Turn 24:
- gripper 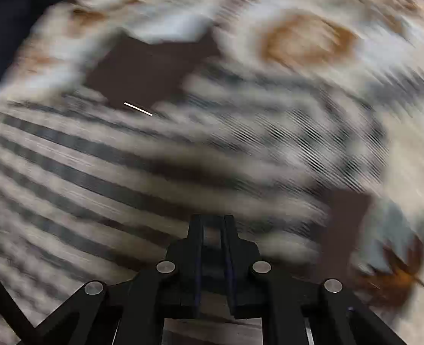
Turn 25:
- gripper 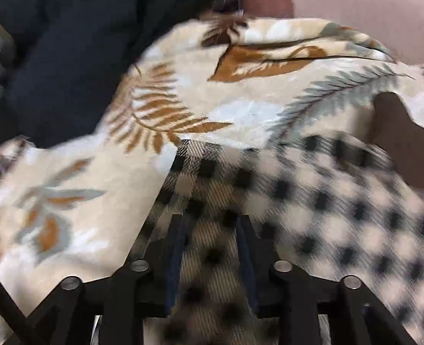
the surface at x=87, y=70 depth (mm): 247
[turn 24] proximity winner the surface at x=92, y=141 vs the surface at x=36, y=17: surface at x=92, y=141
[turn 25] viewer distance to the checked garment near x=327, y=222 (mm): 129
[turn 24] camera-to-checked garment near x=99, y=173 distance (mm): 187
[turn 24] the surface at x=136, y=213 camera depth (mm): 170
